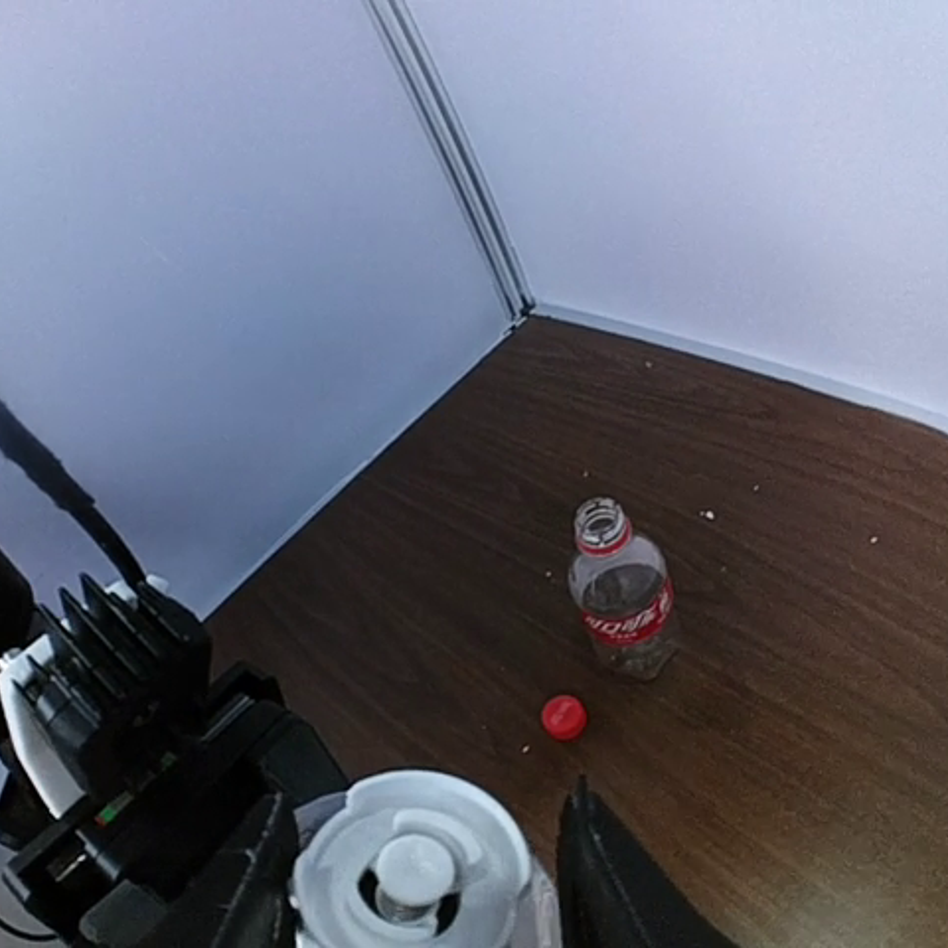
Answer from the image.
Setting something down next to the red cap at x=563, y=713 but not between the white cap at x=411, y=858 and the red cap at x=563, y=713, which side of the red cap at x=563, y=713 should it go, right or left?

right

Seen from the wrist camera, if the arm fetches the small bottle at x=621, y=593 and brings it back to the gripper's starting point, is the trip back a move to the left?

yes

Which horizontal direction in the image must a gripper holding the white cap at x=411, y=858 go to deliver it to the red cap at x=563, y=713, right or left?

right

Suppose a laser rangefinder on the camera measures both. Which reflection returns later, the white cap at x=411, y=858 or the red cap at x=563, y=713?

the red cap

Would the small bottle at x=621, y=593 need a longer hook than the white cap at x=411, y=858 to pull it in to the camera?

yes

As the wrist camera sees it, which direction, right or left, takes the gripper away from contact with the small bottle at x=621, y=593?

left

